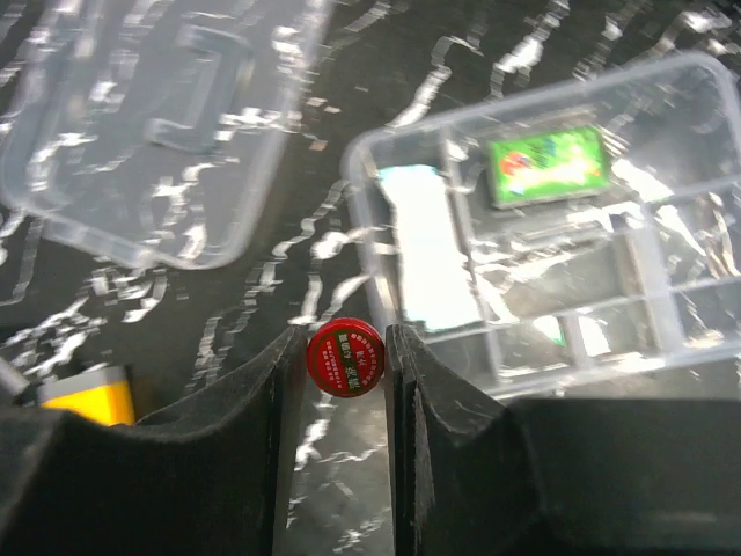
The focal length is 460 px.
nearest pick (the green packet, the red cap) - the red cap
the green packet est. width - 4 centimetres
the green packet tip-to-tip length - 6 centimetres
